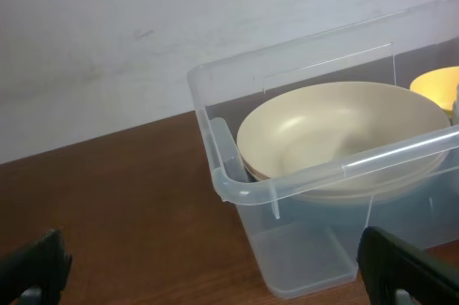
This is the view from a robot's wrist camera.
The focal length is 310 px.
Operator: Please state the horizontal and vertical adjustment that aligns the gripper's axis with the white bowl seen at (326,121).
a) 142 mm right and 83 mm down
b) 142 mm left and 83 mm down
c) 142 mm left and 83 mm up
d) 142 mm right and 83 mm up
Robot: a)
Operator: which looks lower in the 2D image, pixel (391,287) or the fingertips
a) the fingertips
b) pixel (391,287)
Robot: b)
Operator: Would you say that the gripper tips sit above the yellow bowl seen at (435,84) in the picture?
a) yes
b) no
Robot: b)
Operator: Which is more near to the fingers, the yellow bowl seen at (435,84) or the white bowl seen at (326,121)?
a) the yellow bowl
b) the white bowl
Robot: b)
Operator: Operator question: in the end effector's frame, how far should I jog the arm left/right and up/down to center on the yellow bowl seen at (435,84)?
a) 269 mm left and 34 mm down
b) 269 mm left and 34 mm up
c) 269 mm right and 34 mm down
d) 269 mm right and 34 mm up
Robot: c)
